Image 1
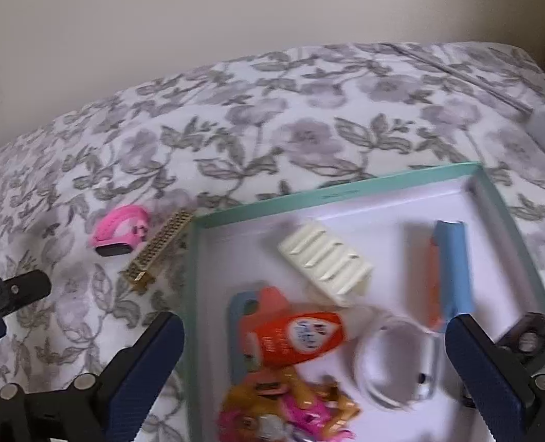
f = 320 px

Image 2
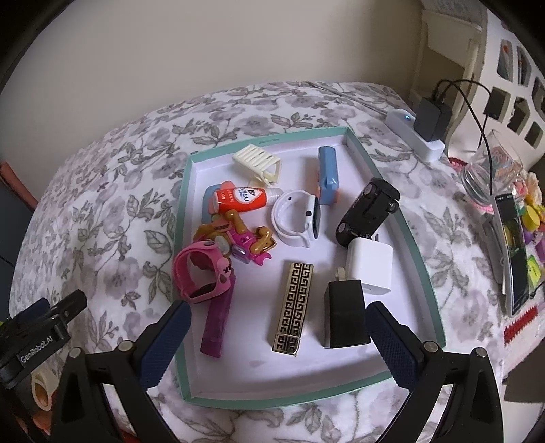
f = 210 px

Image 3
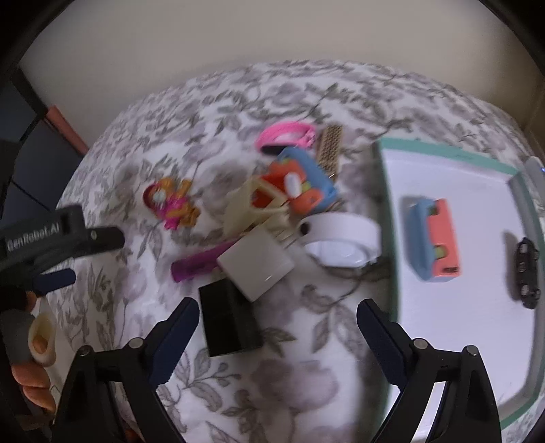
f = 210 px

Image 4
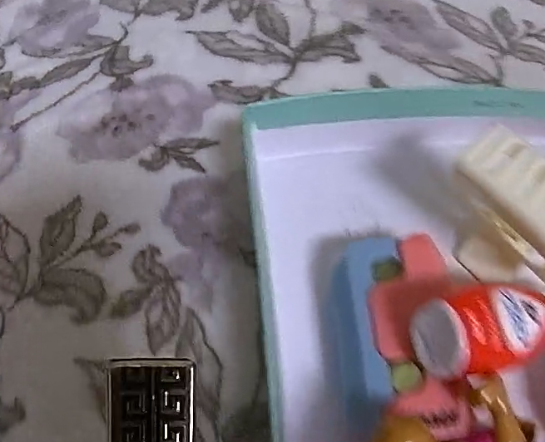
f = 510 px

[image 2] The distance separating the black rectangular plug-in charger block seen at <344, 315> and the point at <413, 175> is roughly 23.0 centimeters.
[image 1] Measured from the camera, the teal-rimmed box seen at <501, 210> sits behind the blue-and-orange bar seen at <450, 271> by 2.8 centimeters.
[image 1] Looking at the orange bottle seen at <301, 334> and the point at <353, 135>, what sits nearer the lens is the orange bottle seen at <301, 334>.
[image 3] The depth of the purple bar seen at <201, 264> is 17.6 centimeters.
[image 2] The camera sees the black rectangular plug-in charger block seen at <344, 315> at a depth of 13.4 centimeters.
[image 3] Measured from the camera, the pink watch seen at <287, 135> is 23.1 centimeters away.
